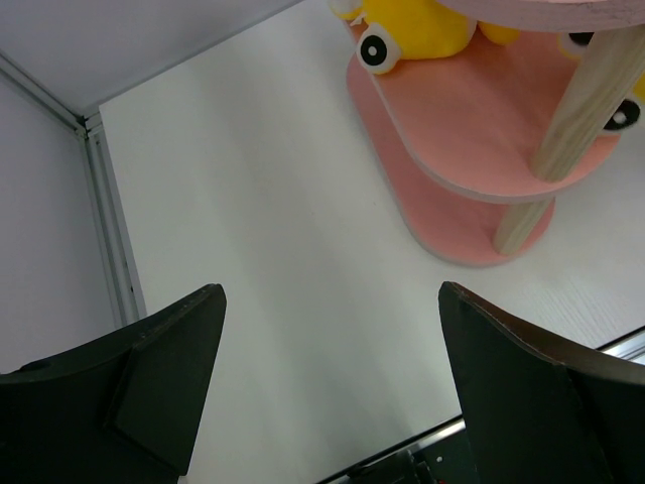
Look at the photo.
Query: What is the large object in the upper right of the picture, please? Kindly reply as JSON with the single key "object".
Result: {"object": "tiered pink stand with wooden posts"}
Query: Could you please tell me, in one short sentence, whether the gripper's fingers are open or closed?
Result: The gripper's fingers are open, with a gap between them.
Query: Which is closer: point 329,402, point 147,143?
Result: Point 329,402.
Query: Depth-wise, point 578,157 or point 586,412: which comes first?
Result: Point 586,412.
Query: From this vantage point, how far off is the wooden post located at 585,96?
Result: 22.0 cm.
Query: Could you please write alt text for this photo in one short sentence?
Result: Two black gripper fingers over a white surface, with a pink tiered stand holding yellow toys with big eyes.
